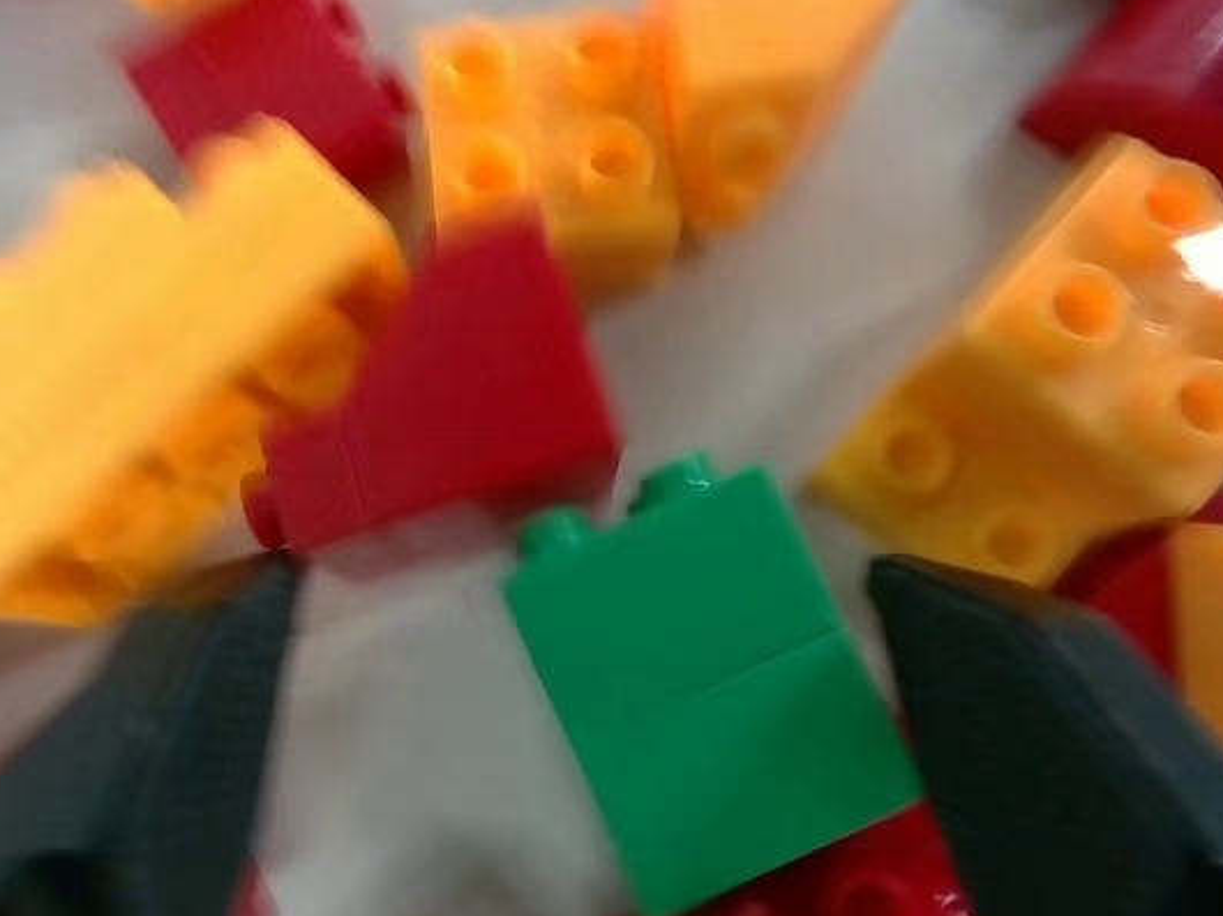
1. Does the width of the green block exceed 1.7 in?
No
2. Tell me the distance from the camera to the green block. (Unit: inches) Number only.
3.5
